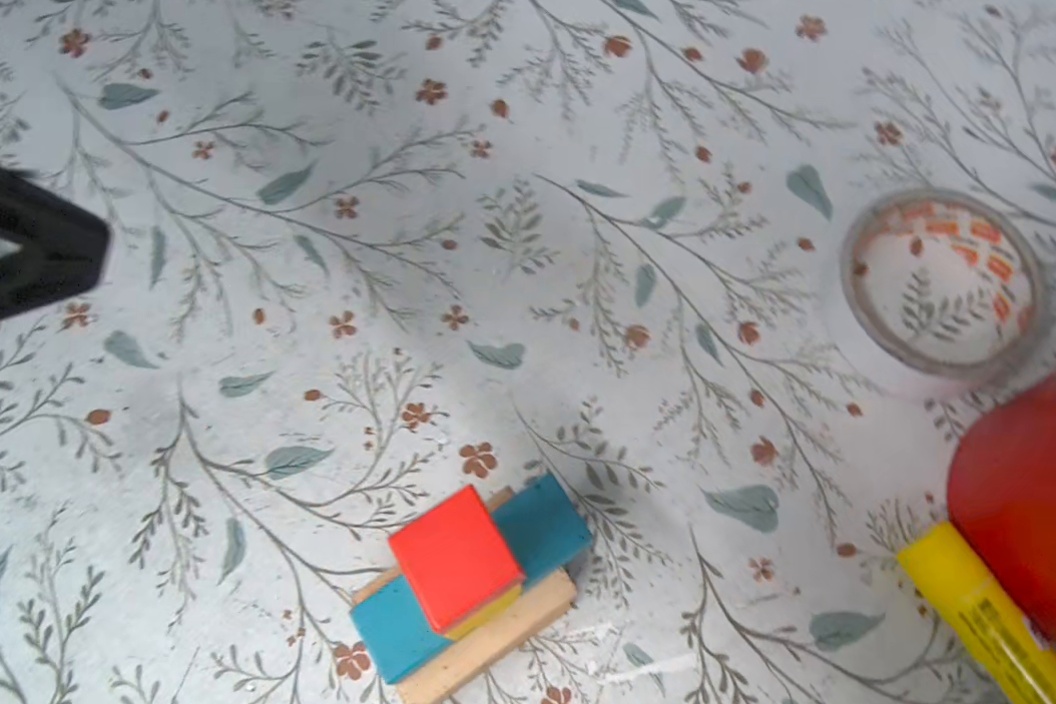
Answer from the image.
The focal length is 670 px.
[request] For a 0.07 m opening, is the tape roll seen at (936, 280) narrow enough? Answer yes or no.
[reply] No.
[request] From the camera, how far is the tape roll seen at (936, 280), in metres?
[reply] 0.328 m.
